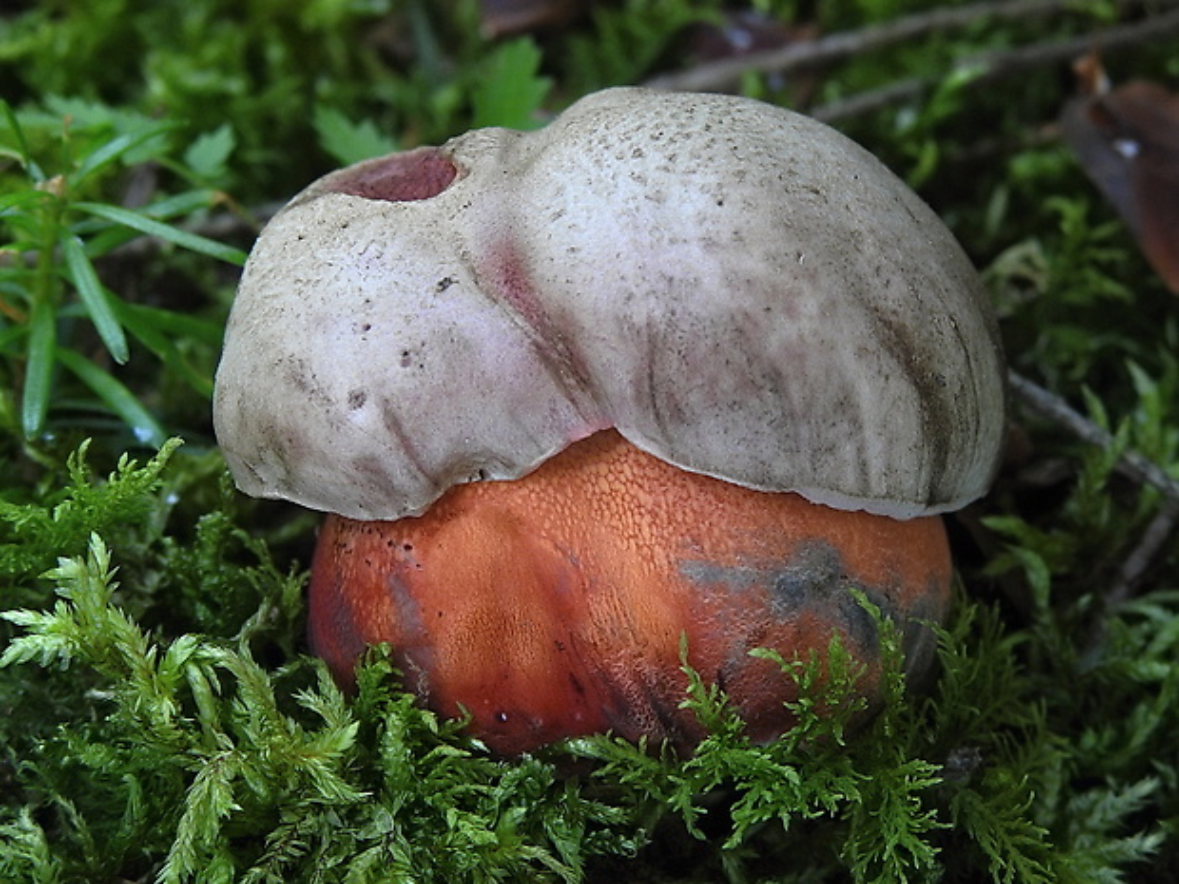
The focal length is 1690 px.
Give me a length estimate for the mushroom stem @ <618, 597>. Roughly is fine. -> 9 cm
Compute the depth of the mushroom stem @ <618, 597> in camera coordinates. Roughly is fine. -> 22 cm
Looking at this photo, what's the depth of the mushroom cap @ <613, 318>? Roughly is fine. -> 21 cm
